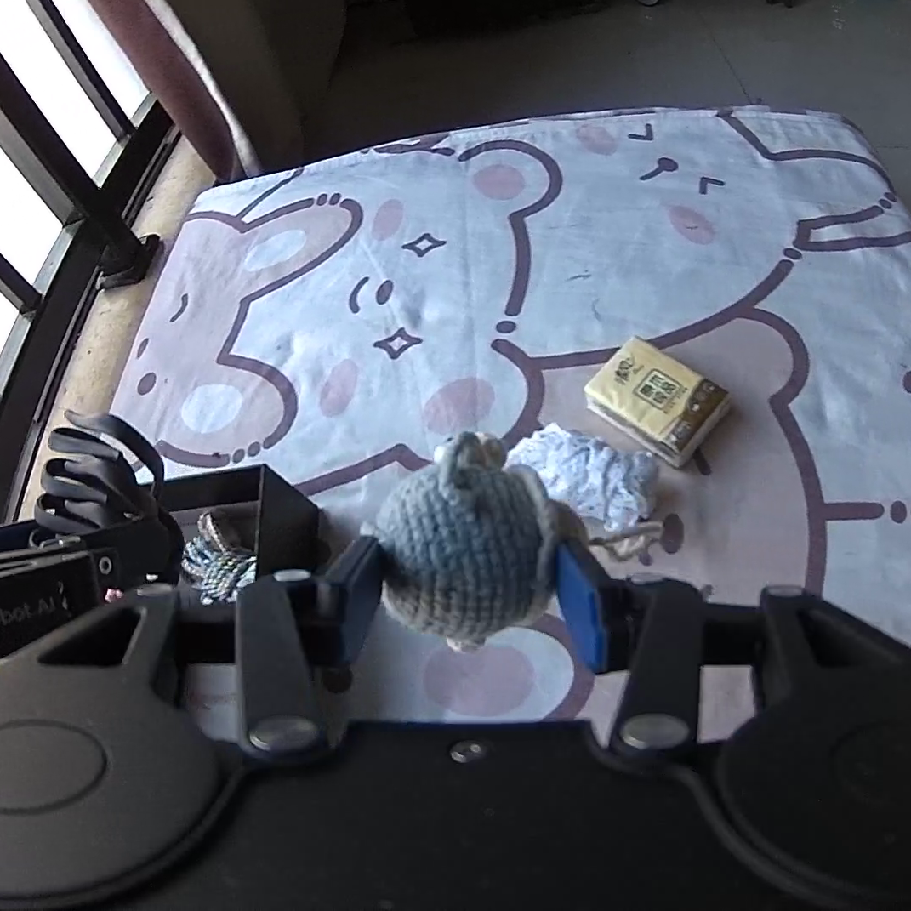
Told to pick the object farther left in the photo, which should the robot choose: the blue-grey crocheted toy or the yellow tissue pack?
the blue-grey crocheted toy
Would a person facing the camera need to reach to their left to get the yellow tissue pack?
yes
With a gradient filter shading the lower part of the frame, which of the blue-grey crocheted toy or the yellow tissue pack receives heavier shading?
the blue-grey crocheted toy
